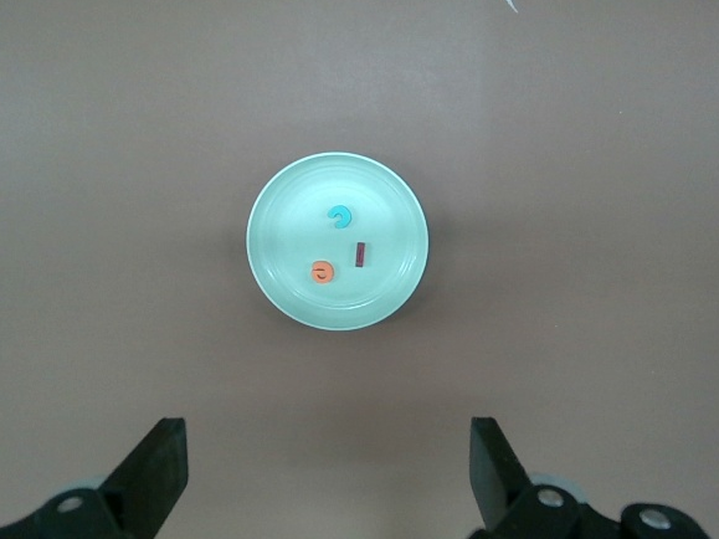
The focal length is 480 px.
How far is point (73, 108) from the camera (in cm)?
52.3
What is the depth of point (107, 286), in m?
0.564
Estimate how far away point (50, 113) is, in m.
0.525
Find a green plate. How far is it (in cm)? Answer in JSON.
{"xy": [335, 212], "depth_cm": 53.5}
